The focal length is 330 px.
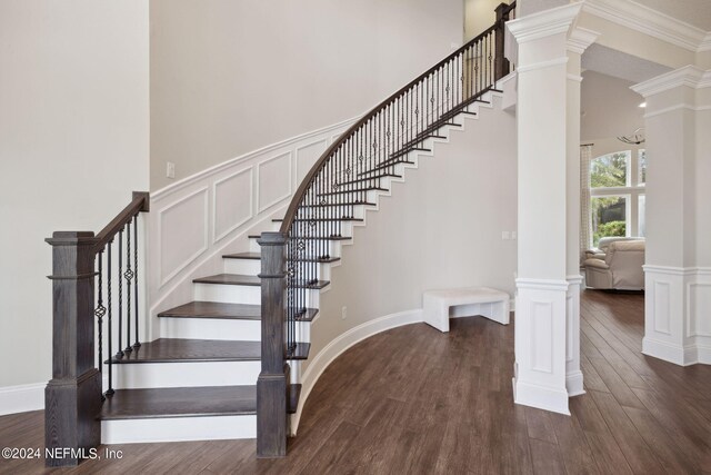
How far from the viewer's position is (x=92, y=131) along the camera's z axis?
2396mm

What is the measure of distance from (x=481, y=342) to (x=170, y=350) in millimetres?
2965

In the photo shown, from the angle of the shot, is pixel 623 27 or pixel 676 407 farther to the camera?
pixel 623 27

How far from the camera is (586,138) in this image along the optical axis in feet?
27.4

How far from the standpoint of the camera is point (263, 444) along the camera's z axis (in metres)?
1.79

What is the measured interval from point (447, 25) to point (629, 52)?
3.89m

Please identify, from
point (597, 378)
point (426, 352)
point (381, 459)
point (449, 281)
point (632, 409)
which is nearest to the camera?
point (381, 459)

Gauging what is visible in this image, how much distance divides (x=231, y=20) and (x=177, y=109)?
1341mm

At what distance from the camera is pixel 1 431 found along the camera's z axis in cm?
202

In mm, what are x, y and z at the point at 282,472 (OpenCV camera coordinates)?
(-368, 1185, 1667)

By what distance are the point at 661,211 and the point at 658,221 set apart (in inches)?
3.9

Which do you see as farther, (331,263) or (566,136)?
(331,263)

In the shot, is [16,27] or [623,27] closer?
[16,27]

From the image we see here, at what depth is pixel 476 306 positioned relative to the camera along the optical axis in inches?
183

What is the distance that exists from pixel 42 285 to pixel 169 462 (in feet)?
5.22

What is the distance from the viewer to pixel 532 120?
2336 mm

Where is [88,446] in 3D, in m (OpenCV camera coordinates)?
(-1.45, 1.14, 1.79)

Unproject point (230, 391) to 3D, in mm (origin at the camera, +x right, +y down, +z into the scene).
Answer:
(-802, 984, 2117)

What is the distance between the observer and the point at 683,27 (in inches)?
114

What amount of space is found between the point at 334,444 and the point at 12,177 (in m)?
2.74

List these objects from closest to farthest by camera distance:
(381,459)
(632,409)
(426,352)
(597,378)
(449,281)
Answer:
1. (381,459)
2. (632,409)
3. (597,378)
4. (426,352)
5. (449,281)

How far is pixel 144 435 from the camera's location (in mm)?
1881

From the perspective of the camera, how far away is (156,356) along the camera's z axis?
7.02ft
